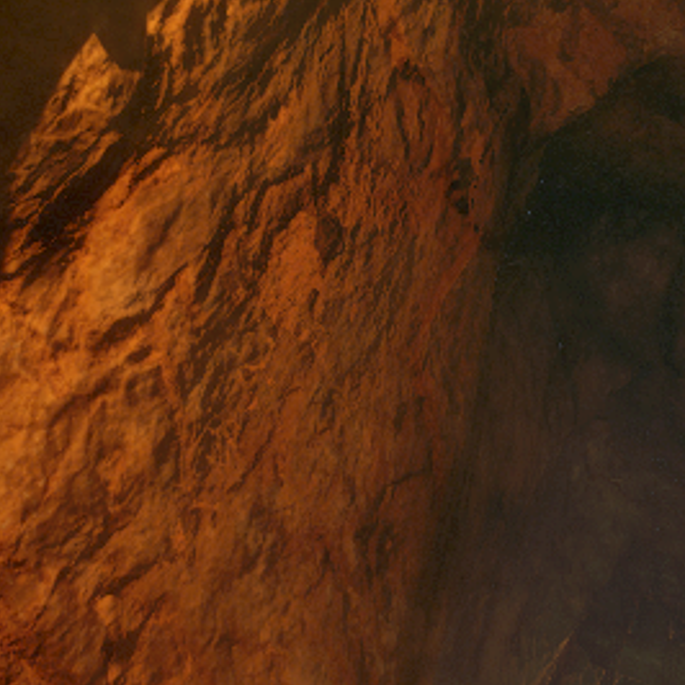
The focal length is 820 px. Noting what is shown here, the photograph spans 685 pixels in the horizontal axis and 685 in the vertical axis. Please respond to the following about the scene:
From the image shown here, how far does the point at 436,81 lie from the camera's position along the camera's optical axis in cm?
380

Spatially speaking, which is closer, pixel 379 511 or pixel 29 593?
pixel 29 593

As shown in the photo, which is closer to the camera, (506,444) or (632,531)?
(506,444)

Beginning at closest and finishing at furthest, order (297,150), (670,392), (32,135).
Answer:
(32,135) → (297,150) → (670,392)

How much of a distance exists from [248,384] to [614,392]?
4.70 m

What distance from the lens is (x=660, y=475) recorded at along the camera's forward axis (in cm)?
787

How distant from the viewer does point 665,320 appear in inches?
263

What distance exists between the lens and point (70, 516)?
2709 mm

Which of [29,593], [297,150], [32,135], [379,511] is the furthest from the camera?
[379,511]

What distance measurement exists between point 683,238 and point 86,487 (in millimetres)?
5061

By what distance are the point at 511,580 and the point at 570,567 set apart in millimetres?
1042

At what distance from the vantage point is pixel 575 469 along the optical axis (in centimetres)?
769

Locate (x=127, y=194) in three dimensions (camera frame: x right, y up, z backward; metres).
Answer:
(-0.67, 0.47, -2.54)

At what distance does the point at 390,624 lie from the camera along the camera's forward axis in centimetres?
401

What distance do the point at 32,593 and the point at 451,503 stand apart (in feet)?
9.47

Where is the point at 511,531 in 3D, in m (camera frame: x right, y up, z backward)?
(1.25, -1.32, -6.59)

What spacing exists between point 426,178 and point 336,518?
5.11ft

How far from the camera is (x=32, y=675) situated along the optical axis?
2.69m

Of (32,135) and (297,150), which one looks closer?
(32,135)

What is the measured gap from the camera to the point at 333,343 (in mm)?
3610

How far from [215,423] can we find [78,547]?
643 millimetres

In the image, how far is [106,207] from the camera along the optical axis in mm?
2516

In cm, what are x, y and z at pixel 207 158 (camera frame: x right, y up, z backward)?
(-46, 63, -274)
